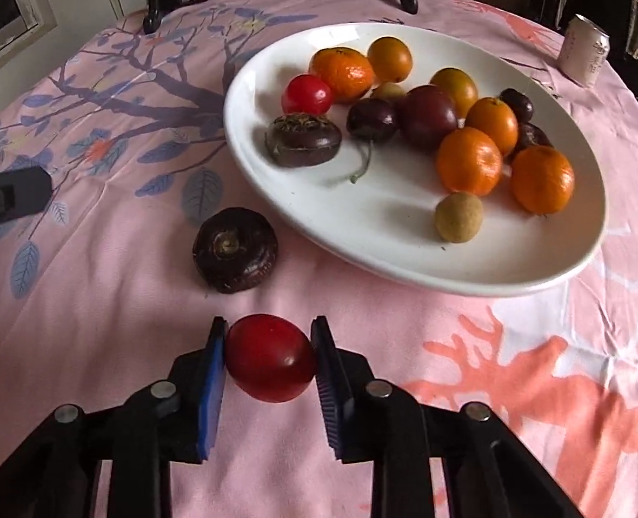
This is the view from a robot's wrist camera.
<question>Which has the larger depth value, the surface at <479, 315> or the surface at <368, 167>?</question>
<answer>The surface at <368, 167></answer>
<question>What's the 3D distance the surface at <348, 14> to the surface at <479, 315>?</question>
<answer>About 370 millimeters</answer>
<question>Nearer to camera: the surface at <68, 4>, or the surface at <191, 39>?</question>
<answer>The surface at <191, 39></answer>
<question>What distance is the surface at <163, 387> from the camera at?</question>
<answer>About 74 millimeters</answer>
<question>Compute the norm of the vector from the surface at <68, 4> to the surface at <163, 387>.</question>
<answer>About 1441 millimeters</answer>
